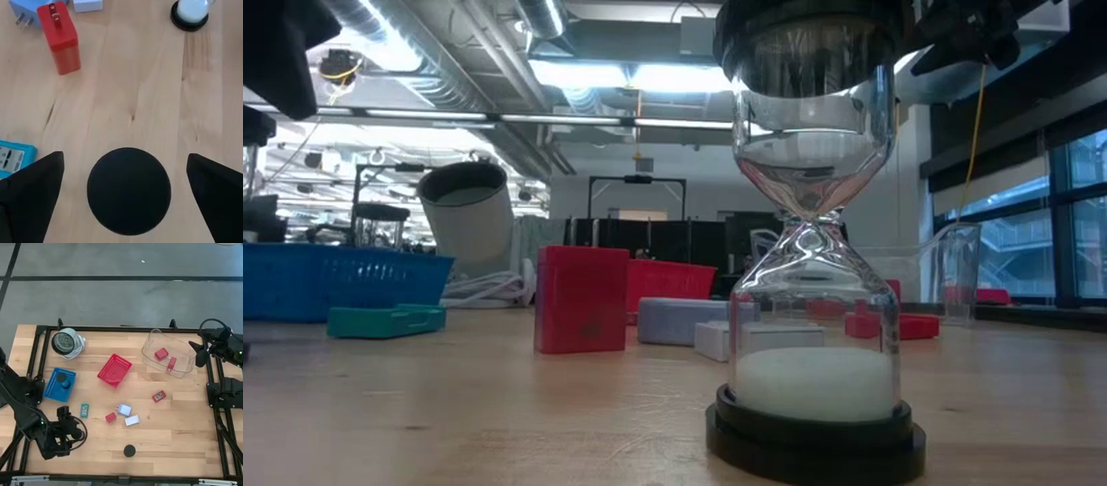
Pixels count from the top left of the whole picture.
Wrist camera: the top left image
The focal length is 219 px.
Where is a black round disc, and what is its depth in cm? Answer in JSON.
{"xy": [130, 191], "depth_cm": 11.3}
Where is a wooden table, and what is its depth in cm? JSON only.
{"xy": [210, 101], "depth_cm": 24.4}
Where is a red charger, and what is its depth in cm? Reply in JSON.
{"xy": [60, 37], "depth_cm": 19.7}
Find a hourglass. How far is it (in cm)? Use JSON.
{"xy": [190, 12], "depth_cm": 25.6}
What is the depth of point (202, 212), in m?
0.092
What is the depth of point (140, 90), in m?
0.245
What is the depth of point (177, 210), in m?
0.210
